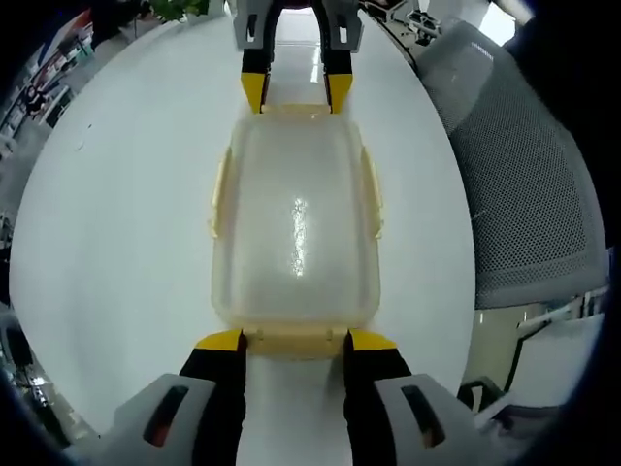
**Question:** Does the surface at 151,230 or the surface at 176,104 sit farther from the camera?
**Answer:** It would be the surface at 176,104.

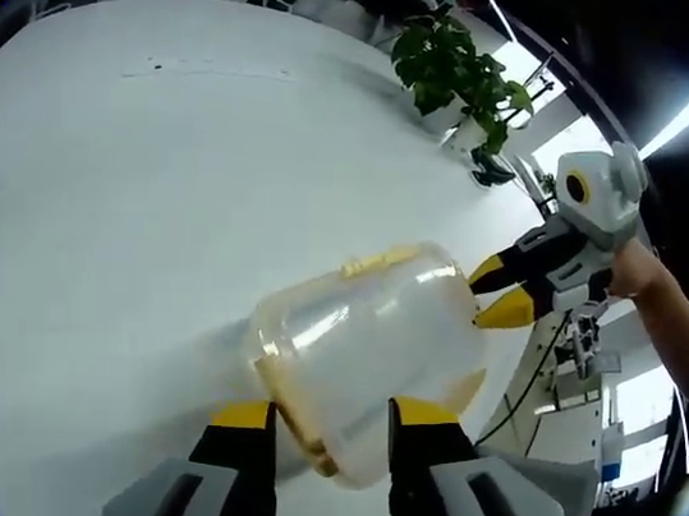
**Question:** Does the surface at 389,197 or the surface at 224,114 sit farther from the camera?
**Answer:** It would be the surface at 389,197.

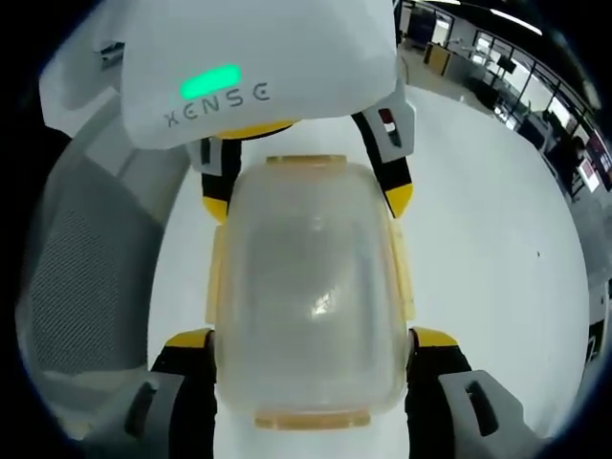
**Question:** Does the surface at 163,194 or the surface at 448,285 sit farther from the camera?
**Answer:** It would be the surface at 163,194.

